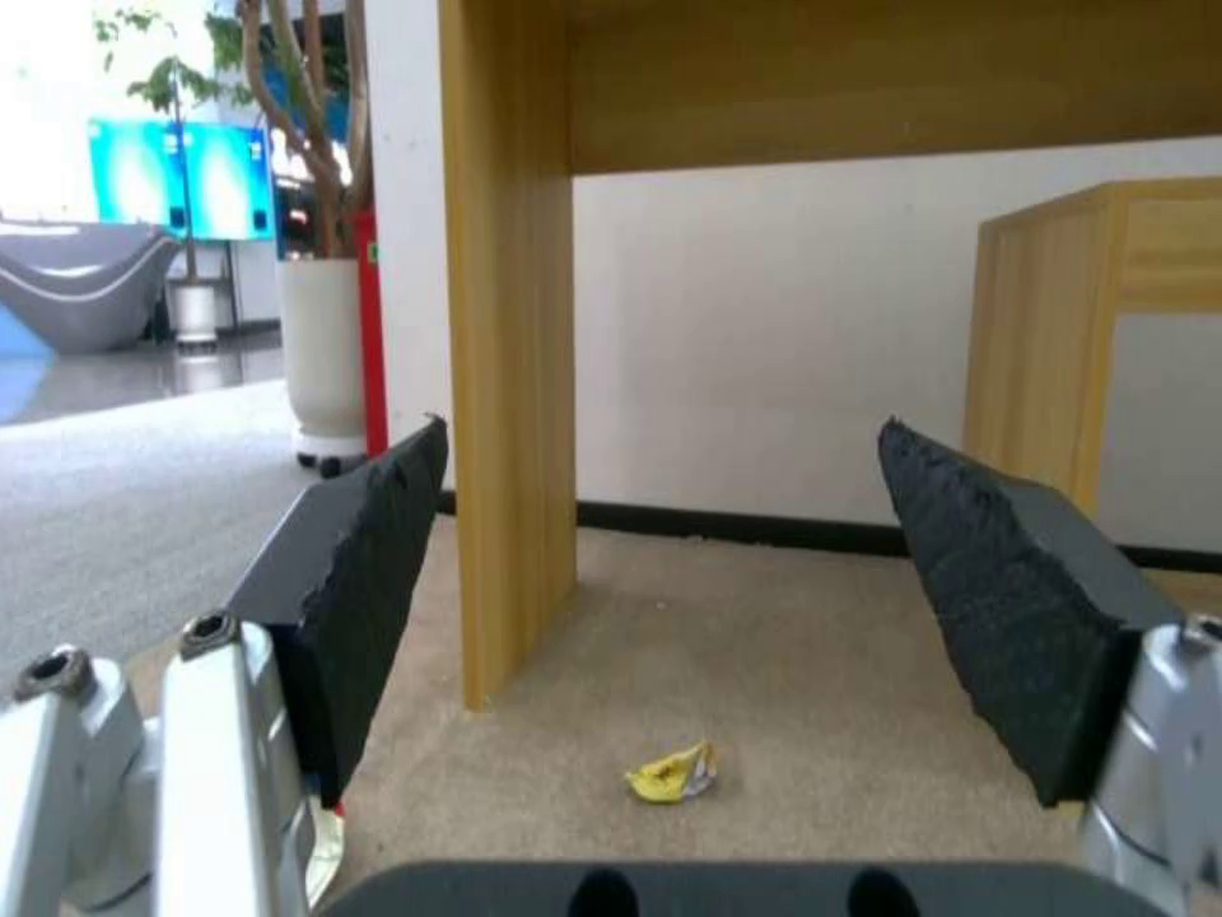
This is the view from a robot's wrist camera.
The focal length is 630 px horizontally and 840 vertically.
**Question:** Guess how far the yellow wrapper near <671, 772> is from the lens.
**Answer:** I'd estimate 0.732 m.

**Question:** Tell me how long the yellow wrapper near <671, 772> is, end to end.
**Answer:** It comes to about 0.102 m.

